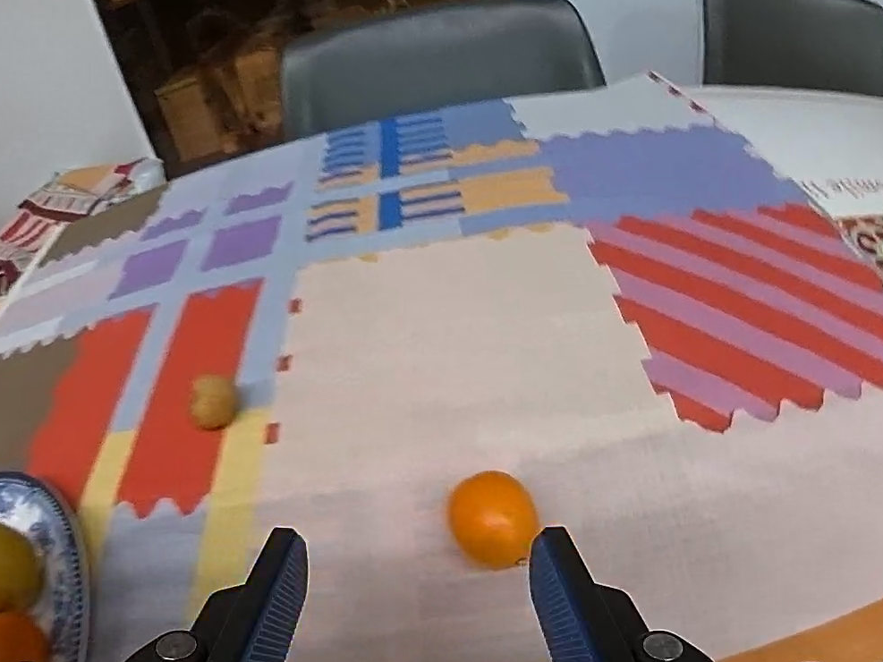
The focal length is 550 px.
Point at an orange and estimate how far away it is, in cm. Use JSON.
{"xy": [491, 509], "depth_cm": 18.7}
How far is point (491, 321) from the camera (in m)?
0.291
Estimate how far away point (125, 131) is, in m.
1.310
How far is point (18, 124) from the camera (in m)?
1.197
